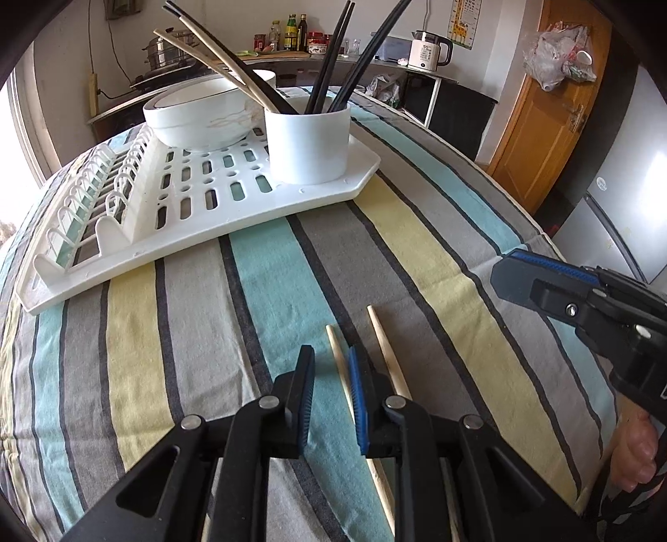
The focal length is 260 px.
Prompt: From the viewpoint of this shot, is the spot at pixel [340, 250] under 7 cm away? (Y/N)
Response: N.

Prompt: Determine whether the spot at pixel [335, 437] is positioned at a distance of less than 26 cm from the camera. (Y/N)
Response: Y.

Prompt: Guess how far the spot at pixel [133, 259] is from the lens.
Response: I'd estimate 13.6 cm.

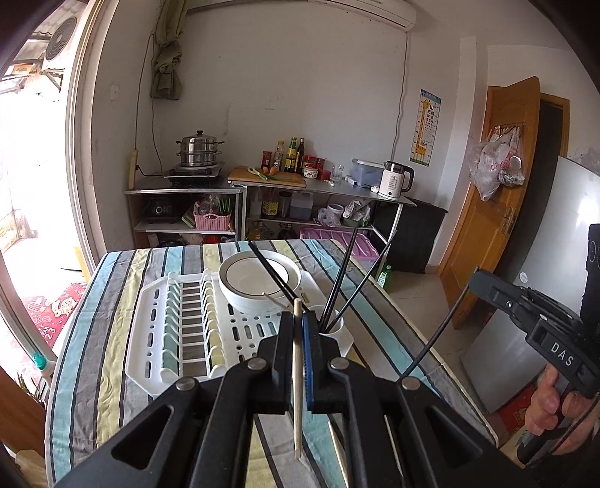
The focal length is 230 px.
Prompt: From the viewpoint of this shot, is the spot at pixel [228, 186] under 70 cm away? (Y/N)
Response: N.

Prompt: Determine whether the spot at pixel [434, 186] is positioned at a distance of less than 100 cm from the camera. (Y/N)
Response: N.

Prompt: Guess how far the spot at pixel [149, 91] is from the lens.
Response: I'd estimate 95.9 cm.

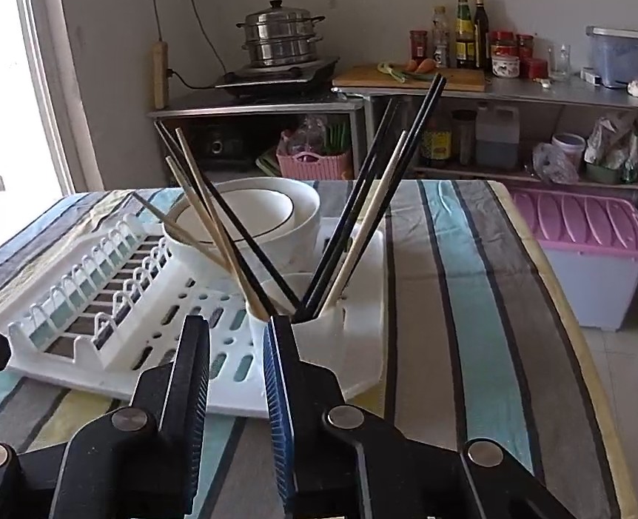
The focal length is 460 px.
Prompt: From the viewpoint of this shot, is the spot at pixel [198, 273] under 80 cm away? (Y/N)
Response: Y.

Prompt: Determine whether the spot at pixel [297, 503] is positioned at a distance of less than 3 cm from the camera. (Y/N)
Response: N.

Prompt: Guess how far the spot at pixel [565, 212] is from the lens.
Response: I'd estimate 133.3 cm.

